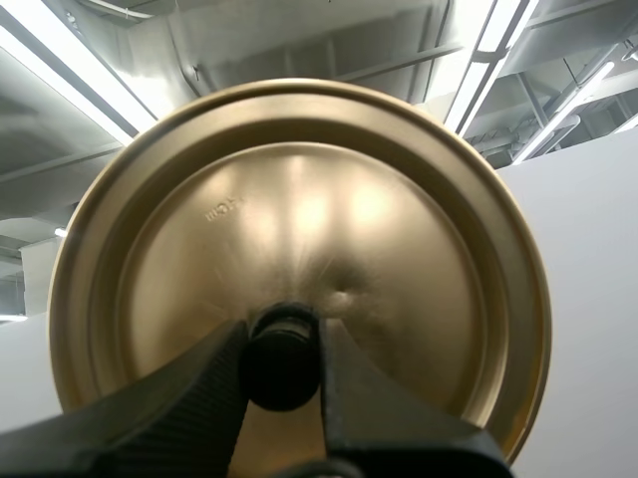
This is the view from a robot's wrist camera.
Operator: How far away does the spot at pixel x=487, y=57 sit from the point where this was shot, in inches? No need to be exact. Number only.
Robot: 90
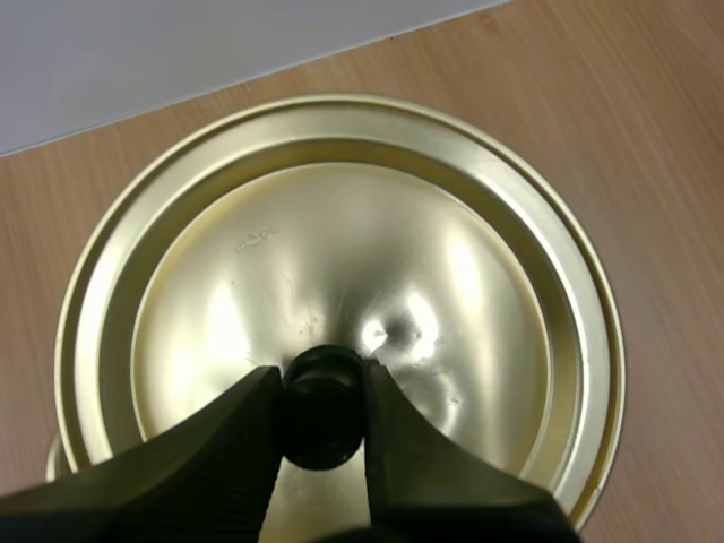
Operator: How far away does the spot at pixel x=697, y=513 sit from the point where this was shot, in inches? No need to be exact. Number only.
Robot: 10
